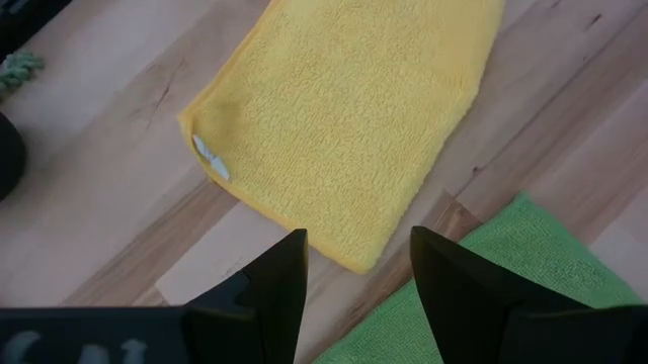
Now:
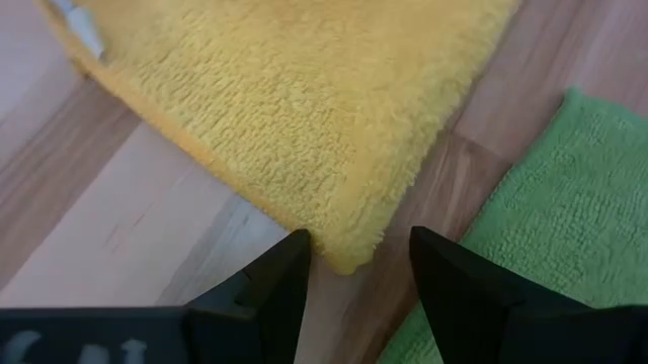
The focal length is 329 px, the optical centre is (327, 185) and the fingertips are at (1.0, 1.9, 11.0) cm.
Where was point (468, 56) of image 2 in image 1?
[479, 152]
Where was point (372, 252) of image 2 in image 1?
[375, 262]
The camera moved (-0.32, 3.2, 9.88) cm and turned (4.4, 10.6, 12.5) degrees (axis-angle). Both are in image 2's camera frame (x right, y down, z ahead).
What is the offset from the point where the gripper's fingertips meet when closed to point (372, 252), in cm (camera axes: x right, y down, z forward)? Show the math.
Same point in image 1: (375, 262)
Lens distortion: too large to triangulate
Depth ≈ 10.9 cm
Right of the camera = (x - centre x) · depth / focal length = (372 - 327) · 10.9 / 329 = 1.5 cm
Down from the camera = (y - centre y) · depth / focal length = (252 - 185) · 10.9 / 329 = 2.2 cm
From the fingertips = (right, down, depth) - fingertips = (1.5, 2.2, 10.9) - (1.0, 1.9, 11.0) = (0.5, 0.3, -0.1) cm
If I closed now, would that point be between the fingertips? yes
